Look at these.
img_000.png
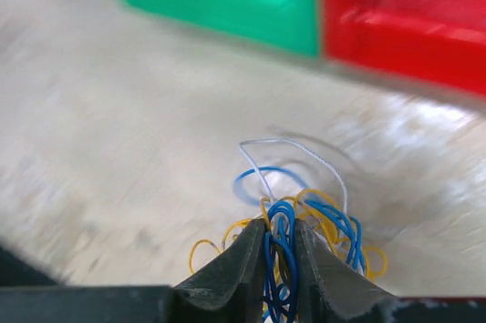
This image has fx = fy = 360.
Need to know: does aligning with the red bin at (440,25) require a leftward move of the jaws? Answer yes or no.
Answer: no
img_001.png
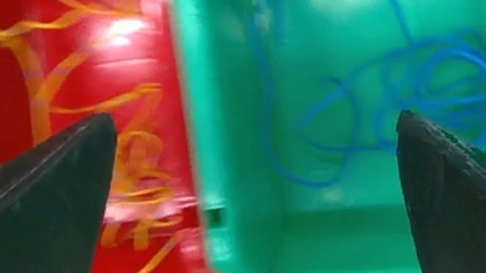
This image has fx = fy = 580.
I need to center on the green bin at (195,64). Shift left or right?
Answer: left
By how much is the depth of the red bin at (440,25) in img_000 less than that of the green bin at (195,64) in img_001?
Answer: 66 mm
